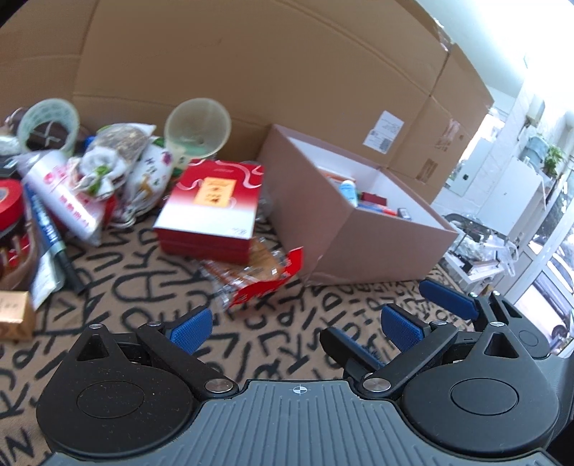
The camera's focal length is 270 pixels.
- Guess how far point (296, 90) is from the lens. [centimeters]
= 40.6
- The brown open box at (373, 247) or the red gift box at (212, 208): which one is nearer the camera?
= red gift box
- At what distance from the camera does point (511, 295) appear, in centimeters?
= 180.0
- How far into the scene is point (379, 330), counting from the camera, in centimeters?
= 31.5
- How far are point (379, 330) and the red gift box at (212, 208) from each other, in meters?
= 0.247
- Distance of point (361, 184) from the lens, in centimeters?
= 61.3
